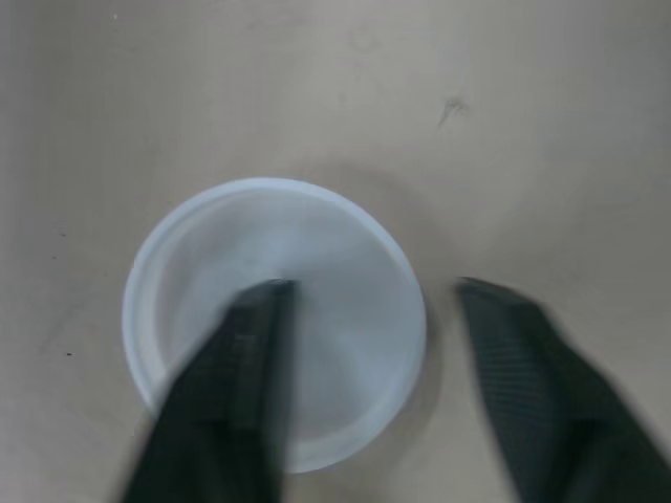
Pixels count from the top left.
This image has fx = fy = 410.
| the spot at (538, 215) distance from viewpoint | 9.4 centimetres |
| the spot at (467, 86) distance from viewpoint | 9.4 centimetres |
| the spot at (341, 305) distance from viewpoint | 9.9 centimetres |
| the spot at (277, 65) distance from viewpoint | 9.6 centimetres |
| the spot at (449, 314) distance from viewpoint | 9.6 centimetres |
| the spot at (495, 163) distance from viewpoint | 9.4 centimetres |
